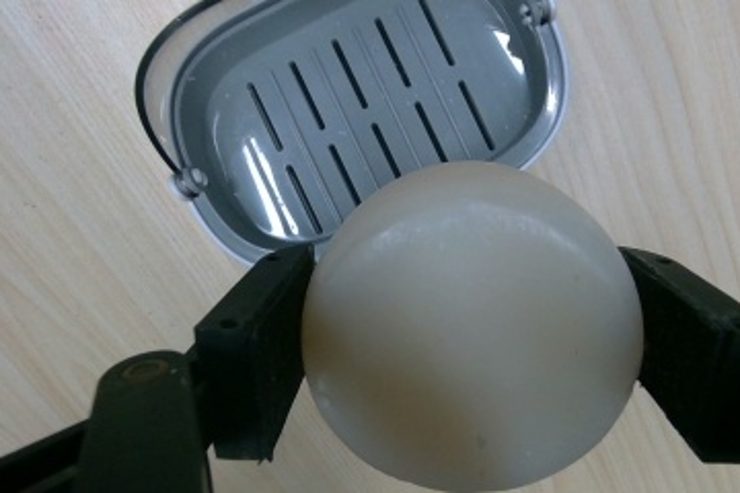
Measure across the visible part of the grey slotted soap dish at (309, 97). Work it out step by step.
Actual size ~ 16.2 cm
Edge pixels: (146, 130), (553, 130)
Size in the image = 553 - 146 = 407 px
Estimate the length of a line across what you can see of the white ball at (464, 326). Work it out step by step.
Actual size ~ 5.7 cm
Edge pixels: (352, 214), (586, 448)
Size in the image = sqrt((586 - 352)**2 + (448 - 214)**2) = 331 px
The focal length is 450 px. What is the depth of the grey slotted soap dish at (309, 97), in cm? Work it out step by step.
Depth = focal length * actual size / size in the image = 450 * 16.2 / 407 = 17.9 cm
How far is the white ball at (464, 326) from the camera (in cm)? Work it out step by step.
Depth = focal length * actual size / size in the image = 450 * 5.7 / 331 = 7.7 cm
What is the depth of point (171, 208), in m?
0.191
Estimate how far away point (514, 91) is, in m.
0.184
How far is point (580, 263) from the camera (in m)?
0.071
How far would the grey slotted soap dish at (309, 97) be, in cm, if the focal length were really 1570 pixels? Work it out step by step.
Depth = focal length * actual size / size in the image = 1570 * 16.2 / 407 = 62.5 cm
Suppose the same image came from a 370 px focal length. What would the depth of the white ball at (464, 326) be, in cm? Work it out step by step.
Depth = focal length * actual size / size in the image = 370 * 5.7 / 331 = 6.4 cm
